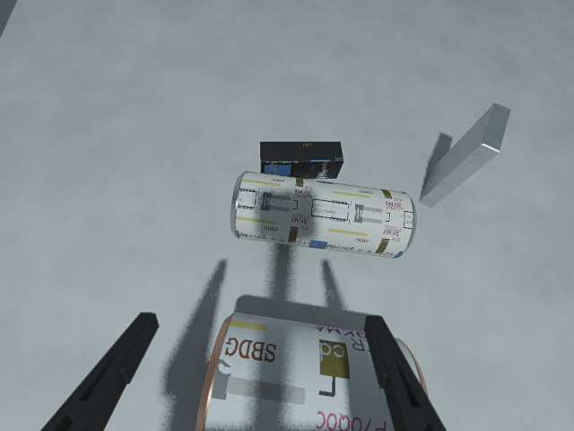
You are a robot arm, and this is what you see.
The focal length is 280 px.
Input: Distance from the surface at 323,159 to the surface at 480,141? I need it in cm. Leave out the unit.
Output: 11.4
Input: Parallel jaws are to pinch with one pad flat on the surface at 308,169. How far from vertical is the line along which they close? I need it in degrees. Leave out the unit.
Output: 90
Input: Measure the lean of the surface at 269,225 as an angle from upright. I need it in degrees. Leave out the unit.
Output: 36
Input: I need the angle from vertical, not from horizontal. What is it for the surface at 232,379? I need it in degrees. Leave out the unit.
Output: 85
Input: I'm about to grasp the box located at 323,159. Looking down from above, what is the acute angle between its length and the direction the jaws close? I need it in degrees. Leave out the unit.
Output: 4
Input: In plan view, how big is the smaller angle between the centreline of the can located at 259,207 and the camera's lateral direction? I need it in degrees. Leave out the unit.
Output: 6
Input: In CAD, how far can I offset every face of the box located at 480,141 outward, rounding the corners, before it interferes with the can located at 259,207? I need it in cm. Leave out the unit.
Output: 3.4
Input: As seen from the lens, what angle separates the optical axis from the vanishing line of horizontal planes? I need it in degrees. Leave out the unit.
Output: 65
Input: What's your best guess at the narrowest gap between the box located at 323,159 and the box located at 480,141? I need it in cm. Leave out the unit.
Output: 8.1
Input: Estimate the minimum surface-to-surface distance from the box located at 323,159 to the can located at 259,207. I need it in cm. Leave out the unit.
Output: 1.5
